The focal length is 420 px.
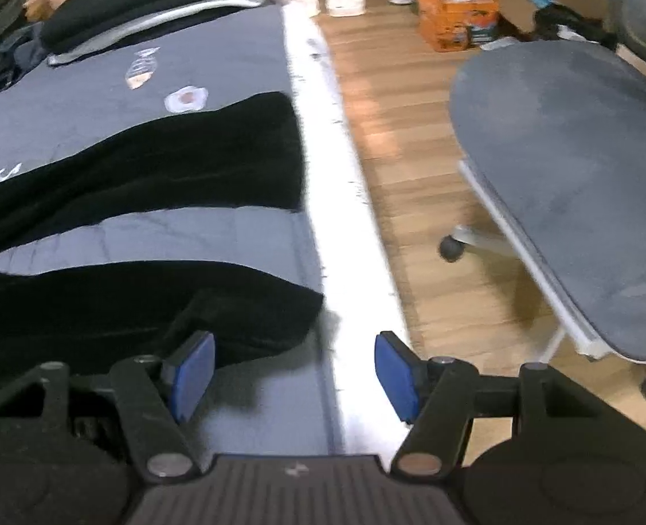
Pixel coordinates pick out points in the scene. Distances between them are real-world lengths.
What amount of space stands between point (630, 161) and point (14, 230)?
0.858 meters

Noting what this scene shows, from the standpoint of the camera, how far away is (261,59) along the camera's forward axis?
0.666m

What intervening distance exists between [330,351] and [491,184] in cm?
31.6

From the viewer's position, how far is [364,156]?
3.681 feet

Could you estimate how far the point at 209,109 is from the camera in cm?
59.7

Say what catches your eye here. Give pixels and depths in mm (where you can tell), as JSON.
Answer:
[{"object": "grey mesh office chair", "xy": [603, 175]}, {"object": "bed", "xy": [219, 83], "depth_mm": 635}]

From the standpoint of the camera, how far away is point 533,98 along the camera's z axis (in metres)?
0.518

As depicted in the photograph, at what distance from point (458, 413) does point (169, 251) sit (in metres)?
0.431

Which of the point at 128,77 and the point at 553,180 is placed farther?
the point at 128,77

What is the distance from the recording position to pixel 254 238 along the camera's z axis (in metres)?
0.461

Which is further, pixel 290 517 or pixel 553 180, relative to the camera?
pixel 553 180

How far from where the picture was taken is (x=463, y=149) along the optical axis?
56.1 cm

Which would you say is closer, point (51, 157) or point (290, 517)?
point (290, 517)

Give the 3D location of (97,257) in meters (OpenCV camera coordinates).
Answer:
(-0.269, -0.004, 0.462)

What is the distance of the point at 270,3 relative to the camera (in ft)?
2.580

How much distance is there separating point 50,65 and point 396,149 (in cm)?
94.3

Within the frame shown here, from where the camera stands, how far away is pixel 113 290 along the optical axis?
1.404 feet

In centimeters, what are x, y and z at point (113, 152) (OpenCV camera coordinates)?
(-29.4, -15.3, 53.7)
